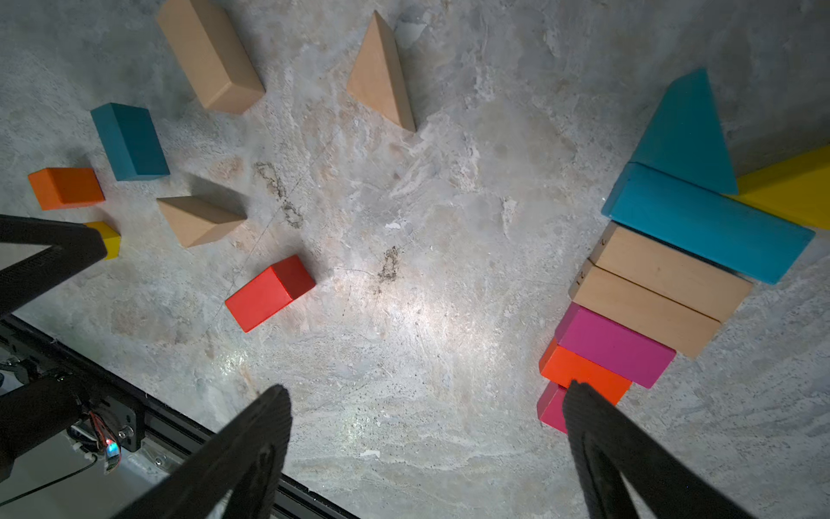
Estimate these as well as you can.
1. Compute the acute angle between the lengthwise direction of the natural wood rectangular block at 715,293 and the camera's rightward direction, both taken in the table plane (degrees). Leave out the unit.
21
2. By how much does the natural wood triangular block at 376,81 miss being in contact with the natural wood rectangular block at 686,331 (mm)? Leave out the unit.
128
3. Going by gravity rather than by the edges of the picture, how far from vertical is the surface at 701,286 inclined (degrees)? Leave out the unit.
83
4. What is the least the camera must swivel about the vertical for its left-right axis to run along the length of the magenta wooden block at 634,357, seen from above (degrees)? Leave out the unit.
21
